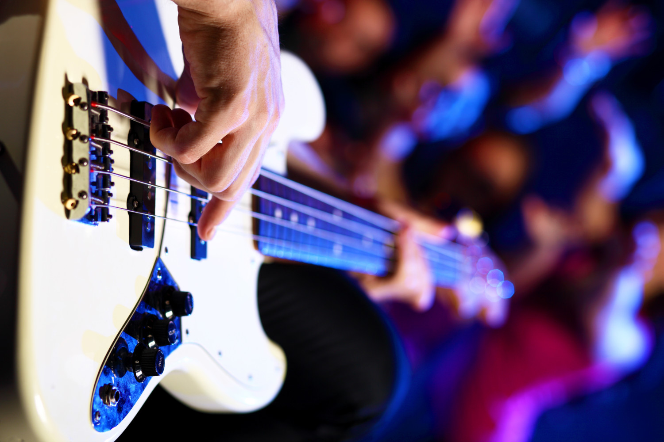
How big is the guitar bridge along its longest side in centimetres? 8.3
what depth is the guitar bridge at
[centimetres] 29.5
